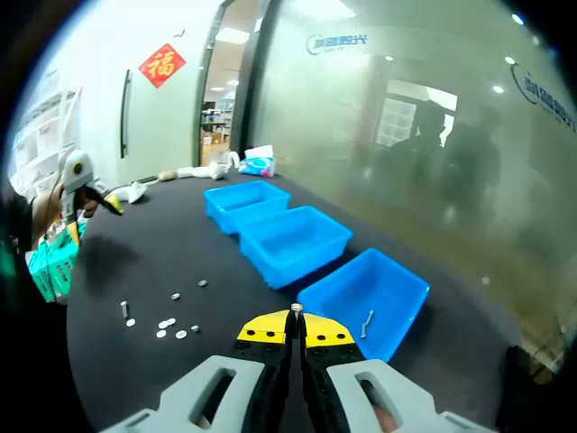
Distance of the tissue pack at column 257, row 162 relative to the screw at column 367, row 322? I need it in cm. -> 60.2 cm
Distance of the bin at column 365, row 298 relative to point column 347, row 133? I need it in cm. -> 42.1 cm
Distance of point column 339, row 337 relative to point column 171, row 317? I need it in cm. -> 21.4 cm
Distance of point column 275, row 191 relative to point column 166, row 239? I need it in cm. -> 26.9 cm
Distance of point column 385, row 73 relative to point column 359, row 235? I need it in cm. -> 42.8 cm
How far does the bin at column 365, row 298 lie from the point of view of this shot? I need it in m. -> 0.258 m
